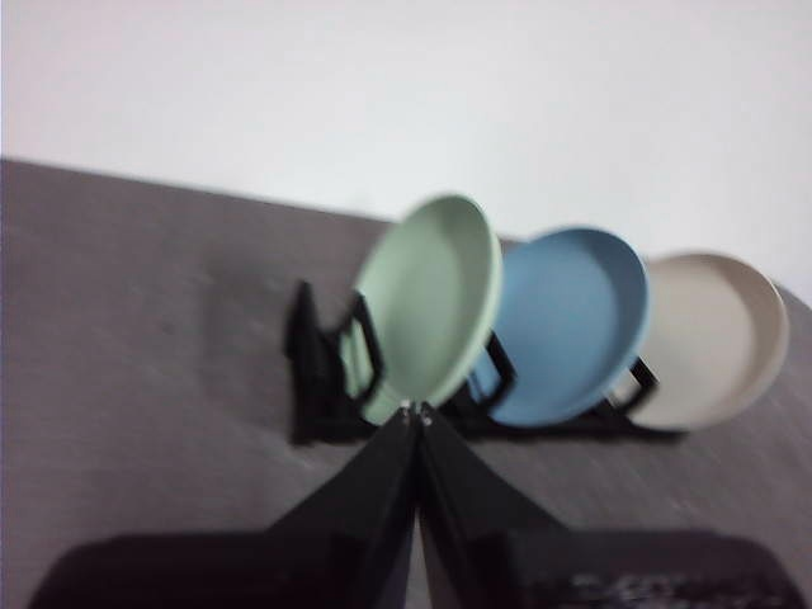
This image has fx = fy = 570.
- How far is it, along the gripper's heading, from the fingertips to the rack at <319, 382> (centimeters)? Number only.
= 25.4
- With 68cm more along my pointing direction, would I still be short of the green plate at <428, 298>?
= Nope
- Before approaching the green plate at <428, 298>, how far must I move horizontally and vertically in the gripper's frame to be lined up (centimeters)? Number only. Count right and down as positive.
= +1.1, +10.0
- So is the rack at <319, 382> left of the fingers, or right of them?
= left
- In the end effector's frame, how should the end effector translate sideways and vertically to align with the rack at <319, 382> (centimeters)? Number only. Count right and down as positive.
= -6.9, +12.6
